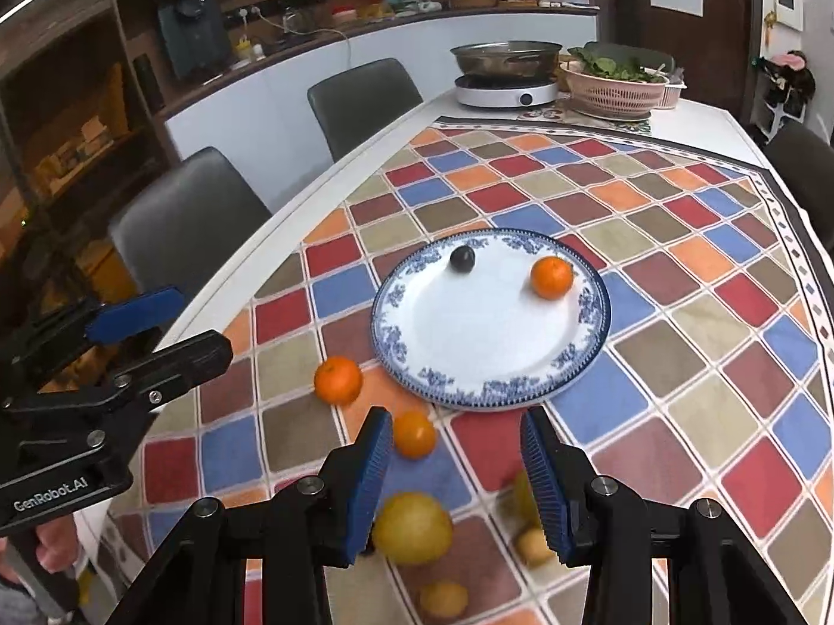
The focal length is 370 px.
Looking at the yellow-green pear and the blue-rimmed white plate, the camera sits closer to the yellow-green pear.
Side to side, the width of the blue-rimmed white plate is about 21.4 cm.
Judging by eye, the dark plum is 36.4 cm from the camera.
